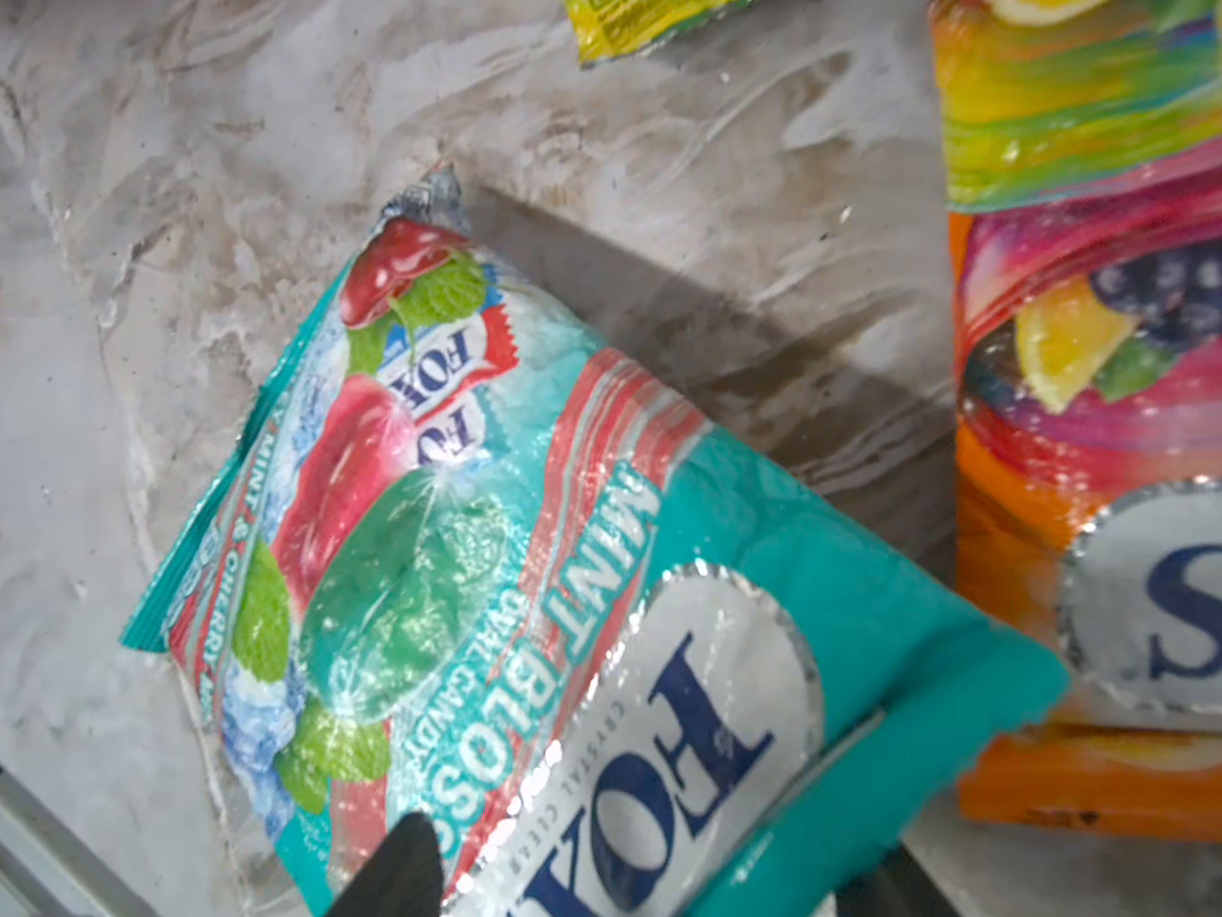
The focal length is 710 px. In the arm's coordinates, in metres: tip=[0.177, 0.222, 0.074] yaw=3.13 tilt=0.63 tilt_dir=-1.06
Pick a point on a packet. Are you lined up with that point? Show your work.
Packet: pixel (518, 584)
Going straight down, the gripper lands at: (629, 848)
Error right in the image: about -0.019 m
Error up in the image: about 0.032 m
Image right, in the arm's axes = (cos(yaw), sin(yaw)) = (cos(3.13), sin(3.13)) = (-1.000, 0.012)
Image up, in the arm's axes = (-sin(yaw), cos(yaw)) = (-0.012, -1.000)
Move = error right * image right + error up * image up = -0.019 * (-1.000, 0.012) + 0.032 * (-0.012, -1.000) = (0.019, -0.032) m
Goal = tip + move = (0.177, 0.222) + (0.019, -0.032) = (0.196, 0.190) m
Length of the move = sqrt(0.019^2 + (-0.032)^2) = 0.037 m
Lined up (within 0.02 m)? 0.037 >= 0.02, so no
